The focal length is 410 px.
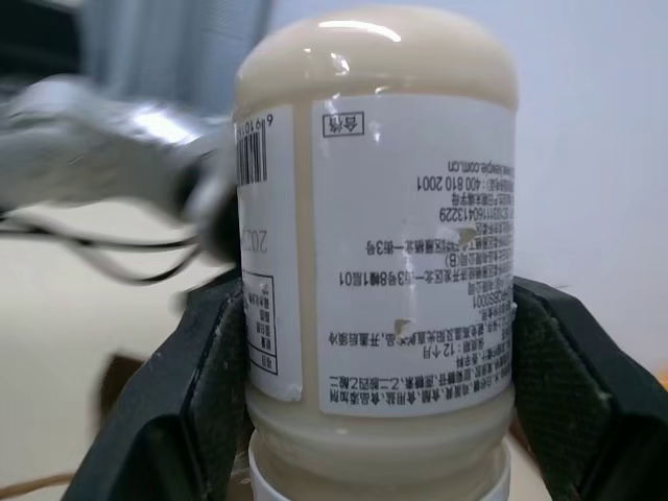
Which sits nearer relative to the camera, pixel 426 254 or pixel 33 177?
pixel 426 254

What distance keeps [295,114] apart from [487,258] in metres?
0.041

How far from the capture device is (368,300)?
0.217 ft

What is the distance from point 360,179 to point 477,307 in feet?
0.097

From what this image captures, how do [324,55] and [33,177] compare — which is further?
[33,177]

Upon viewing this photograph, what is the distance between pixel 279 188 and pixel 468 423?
0.051 m

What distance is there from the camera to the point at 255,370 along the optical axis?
0.079 metres

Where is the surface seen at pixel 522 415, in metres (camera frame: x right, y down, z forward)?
(0.038, 0.033, 0.080)

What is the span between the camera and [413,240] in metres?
0.066

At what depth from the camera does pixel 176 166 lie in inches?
8.47

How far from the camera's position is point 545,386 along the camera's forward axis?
7.2 cm

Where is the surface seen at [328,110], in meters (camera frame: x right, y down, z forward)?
(0.000, -0.023, 0.067)

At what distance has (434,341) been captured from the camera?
6.7cm

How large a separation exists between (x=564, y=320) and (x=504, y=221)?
2.0 centimetres

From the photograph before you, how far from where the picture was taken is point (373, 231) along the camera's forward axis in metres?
0.066

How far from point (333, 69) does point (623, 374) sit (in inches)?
2.52

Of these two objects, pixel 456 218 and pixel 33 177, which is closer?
pixel 456 218

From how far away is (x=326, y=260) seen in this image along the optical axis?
0.068 metres

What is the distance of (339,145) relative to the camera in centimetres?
6.7

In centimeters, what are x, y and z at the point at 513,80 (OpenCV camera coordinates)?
(3.4, -3.1, 7.6)
